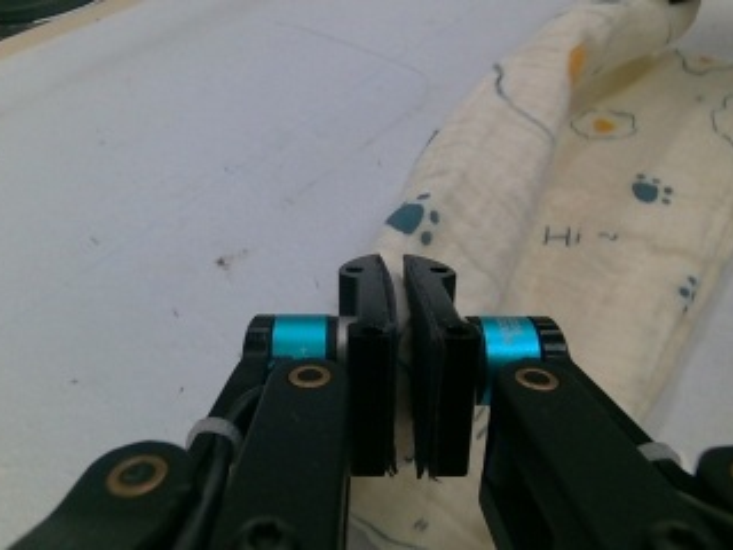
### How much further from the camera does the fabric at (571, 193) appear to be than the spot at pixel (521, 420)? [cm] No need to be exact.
14 cm

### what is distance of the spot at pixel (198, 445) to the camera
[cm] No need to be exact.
6 cm

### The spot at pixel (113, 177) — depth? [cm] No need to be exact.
23 cm

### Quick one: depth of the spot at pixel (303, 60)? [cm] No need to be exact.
30 cm

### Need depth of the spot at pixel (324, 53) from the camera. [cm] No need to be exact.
30 cm

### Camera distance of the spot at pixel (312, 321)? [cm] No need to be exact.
9 cm

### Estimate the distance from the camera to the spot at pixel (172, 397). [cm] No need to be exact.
16 cm

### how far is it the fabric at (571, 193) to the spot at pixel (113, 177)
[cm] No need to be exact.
20 cm

